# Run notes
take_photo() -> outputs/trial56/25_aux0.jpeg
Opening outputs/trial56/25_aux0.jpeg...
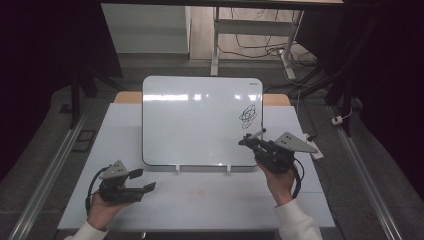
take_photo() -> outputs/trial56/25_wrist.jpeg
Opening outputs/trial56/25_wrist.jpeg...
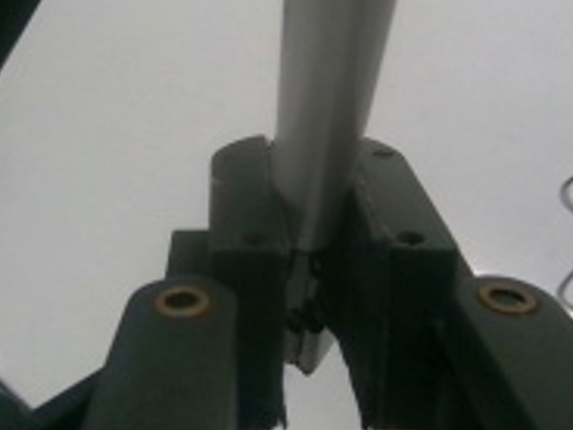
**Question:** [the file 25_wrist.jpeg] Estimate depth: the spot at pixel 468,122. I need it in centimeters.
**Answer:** 23.9 cm

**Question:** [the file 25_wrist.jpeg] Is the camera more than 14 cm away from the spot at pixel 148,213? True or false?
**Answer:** true

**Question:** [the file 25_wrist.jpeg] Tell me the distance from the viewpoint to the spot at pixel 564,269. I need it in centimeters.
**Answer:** 21.0 cm

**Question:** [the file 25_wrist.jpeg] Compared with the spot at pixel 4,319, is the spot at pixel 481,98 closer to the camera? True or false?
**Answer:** true

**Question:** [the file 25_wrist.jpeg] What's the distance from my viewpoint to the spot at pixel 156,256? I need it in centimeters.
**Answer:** 28.6 cm

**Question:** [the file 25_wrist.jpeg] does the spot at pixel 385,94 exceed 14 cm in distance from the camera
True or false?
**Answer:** true

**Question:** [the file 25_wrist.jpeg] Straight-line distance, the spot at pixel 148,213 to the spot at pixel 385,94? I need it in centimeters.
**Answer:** 11.5 cm

